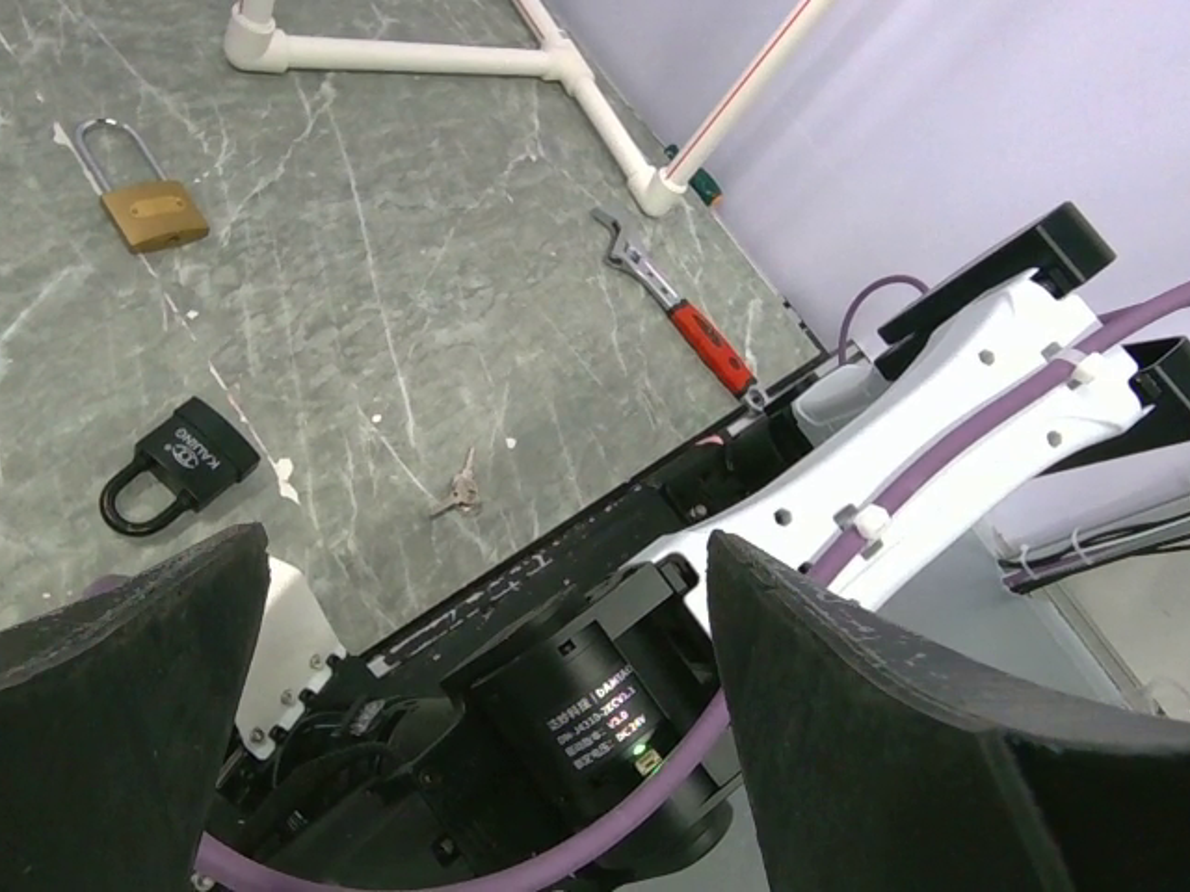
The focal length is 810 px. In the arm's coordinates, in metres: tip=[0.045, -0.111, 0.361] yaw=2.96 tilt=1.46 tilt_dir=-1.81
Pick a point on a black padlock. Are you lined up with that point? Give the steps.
Black padlock: at (177, 467)
Spot straight below the gripper: (196, 800)
Error right in the picture ≈ -0.050 m
Error up in the picture ≈ 0.173 m
Picture right, in the arm's axes = (cos(yaw), sin(yaw)) = (cos(2.96), sin(2.96)) = (-0.984, 0.181)
Picture up, in the arm's axes = (-sin(yaw), cos(yaw)) = (-0.181, -0.984)
Move = error right × picture right + error up × picture up = -0.050 × (-0.984, 0.181) + 0.173 × (-0.181, -0.984) = (0.018, -0.179) m
Target = tip + move = (0.045, -0.111) + (0.018, -0.179) = (0.063, -0.290) m
Distance to move = √(0.018² + (-0.179)²) = 0.180 m
Lined up (within 0.02 m)? 0.180 ≥ 0.02, so no
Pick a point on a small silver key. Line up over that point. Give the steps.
Small silver key: at (458, 485)
Spot straight below the gripper: (196, 800)
Error right in the picture ≈ 0.135 m
Error up in the picture ≈ 0.220 m
Picture right, in the arm's axes = (cos(yaw), sin(yaw)) = (cos(2.96), sin(2.96)) = (-0.984, 0.181)
Picture up, in the arm's axes = (-sin(yaw), cos(yaw)) = (-0.181, -0.984)
Move = error right × picture right + error up × picture up = 0.135 × (-0.984, 0.181) + 0.220 × (-0.181, -0.984) = (-0.173, -0.192) m
Target = tip + move = (0.045, -0.111) + (-0.173, -0.192) = (-0.128, -0.303) m
Distance to move = √((-0.173)² + (-0.192)²) = 0.258 m
Lined up before moving (within 0.02 m)? 0.258 ≥ 0.02, so no
